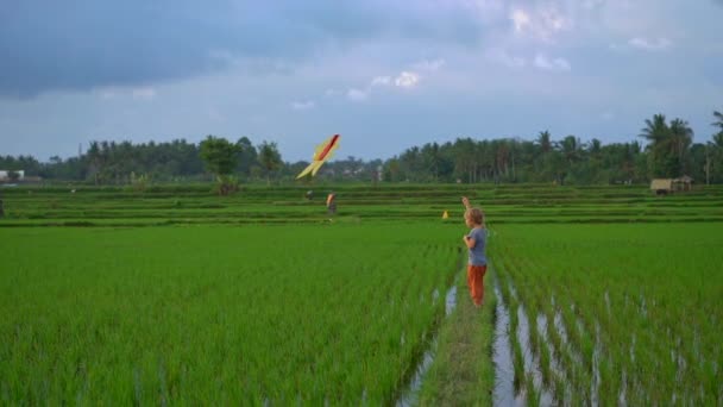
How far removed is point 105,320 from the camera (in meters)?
5.68

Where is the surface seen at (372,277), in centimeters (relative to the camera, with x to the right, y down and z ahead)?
(16, 103, 841)

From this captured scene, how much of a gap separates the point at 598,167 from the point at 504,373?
2267 inches

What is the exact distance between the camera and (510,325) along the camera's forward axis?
5.64 meters

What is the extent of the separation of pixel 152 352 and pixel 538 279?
18.6 feet

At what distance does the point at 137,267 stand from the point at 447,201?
2850 cm

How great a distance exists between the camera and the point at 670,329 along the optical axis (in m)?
5.29

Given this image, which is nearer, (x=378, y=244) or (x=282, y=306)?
(x=282, y=306)

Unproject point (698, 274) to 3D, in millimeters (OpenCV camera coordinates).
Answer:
(4518, 948, 8164)

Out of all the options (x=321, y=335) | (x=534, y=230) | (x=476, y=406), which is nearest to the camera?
(x=476, y=406)

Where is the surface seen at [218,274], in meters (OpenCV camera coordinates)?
(-2.12, 1.04, 8.99)

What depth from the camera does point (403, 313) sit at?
230 inches

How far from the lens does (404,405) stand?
11.9 ft

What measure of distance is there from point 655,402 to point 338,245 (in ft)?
34.7

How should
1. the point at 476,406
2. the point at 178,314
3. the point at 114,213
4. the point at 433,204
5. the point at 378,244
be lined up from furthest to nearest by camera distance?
the point at 433,204 → the point at 114,213 → the point at 378,244 → the point at 178,314 → the point at 476,406

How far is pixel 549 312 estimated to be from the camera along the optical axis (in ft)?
20.2

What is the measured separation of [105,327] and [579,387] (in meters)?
3.94

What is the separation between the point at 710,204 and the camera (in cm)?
3073

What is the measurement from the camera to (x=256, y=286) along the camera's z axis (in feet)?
25.3

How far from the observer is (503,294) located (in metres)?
7.52

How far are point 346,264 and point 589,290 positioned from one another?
4007mm

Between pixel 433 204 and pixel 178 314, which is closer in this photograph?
pixel 178 314

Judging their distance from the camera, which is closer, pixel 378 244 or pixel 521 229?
pixel 378 244
